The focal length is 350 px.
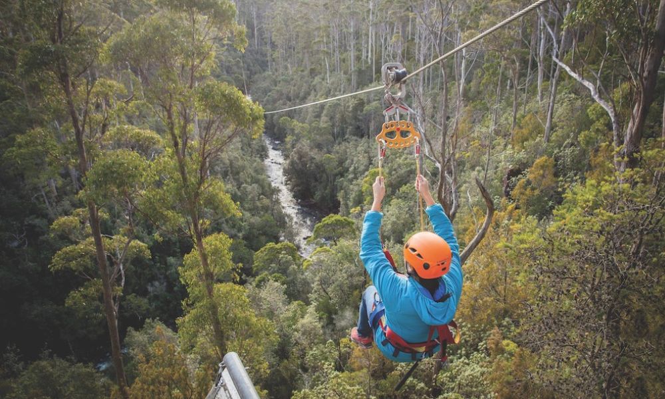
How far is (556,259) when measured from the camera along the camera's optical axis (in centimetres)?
501

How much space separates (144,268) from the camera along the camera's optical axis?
17.0 metres

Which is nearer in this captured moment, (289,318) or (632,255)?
(632,255)

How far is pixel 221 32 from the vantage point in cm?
663

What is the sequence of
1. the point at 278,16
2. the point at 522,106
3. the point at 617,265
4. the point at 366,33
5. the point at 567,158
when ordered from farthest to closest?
1. the point at 278,16
2. the point at 366,33
3. the point at 522,106
4. the point at 567,158
5. the point at 617,265

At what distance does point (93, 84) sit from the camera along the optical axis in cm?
710

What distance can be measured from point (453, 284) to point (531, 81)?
2529 centimetres

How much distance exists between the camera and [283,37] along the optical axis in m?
49.7

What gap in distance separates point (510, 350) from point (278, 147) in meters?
39.3

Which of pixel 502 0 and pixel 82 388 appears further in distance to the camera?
pixel 502 0

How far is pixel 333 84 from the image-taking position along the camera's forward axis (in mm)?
39250

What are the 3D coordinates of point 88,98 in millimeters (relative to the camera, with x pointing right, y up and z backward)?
(-4803, 1985, -6922)

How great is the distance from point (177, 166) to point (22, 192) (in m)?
13.9

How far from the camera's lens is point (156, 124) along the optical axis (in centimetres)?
2303

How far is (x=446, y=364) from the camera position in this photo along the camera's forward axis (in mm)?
7773

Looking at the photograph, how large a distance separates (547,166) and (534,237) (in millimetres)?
8853

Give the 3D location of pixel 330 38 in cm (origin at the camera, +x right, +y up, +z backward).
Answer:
(-30, 2036, -4453)

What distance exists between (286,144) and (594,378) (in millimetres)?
36294

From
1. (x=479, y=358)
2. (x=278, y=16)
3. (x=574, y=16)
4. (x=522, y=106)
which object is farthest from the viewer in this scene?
(x=278, y=16)

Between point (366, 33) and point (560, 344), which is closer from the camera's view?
point (560, 344)

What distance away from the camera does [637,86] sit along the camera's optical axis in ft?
16.8

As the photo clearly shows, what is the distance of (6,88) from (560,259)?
56.3 feet

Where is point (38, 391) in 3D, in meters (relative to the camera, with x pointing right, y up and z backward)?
(-6.40, -4.17, -7.64)
